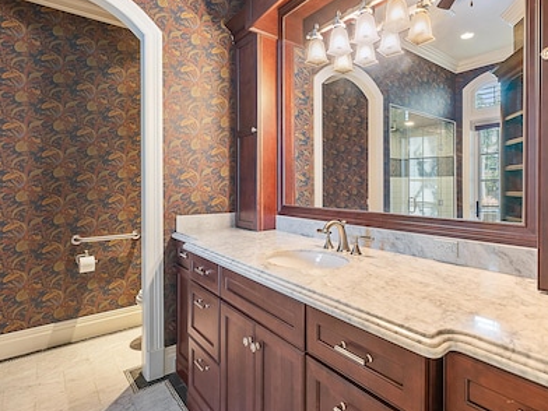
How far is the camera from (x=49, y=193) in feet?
9.79

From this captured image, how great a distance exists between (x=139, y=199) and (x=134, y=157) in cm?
37

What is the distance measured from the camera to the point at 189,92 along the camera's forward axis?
2.45 meters

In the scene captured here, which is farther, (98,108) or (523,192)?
(98,108)

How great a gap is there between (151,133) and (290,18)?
117 cm

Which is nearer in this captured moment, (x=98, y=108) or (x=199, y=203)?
(x=199, y=203)

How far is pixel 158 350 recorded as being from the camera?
2.46 metres

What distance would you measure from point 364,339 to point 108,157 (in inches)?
112

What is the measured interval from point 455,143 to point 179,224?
1764 mm

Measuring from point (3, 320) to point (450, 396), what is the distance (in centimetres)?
310

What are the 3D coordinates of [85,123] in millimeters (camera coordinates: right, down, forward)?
(-1466, -664, 3074)

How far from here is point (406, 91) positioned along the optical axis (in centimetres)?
167

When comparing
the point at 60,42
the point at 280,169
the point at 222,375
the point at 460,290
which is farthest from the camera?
the point at 60,42

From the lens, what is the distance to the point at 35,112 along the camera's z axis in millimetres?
2888

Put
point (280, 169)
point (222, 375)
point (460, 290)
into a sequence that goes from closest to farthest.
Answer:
point (460, 290) < point (222, 375) < point (280, 169)

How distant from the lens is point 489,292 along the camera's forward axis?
101cm

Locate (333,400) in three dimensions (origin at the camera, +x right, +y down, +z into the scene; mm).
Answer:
(184, 572, 1061)

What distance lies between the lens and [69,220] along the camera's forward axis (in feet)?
10.1

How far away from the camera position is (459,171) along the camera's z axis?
1.41 metres

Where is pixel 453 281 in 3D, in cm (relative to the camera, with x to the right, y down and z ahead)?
(61, 26, 114)

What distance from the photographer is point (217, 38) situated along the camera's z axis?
2.56m

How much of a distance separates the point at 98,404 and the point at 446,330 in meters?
2.18
